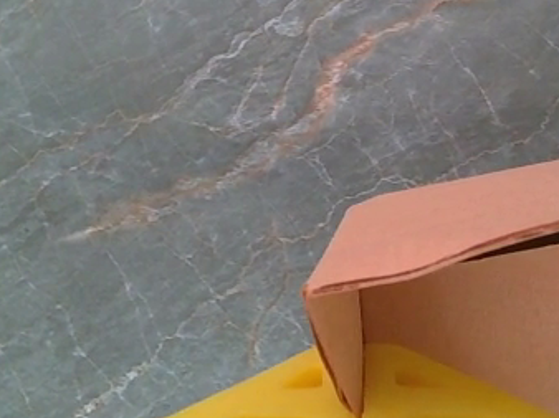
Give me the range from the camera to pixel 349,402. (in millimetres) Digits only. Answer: 74
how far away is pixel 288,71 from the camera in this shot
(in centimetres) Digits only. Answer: 21.8
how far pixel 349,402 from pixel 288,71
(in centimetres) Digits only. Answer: 15.9
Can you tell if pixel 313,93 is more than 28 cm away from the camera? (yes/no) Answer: no
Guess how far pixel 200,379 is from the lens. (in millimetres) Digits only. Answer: 207
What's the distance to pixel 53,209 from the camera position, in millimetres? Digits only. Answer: 230
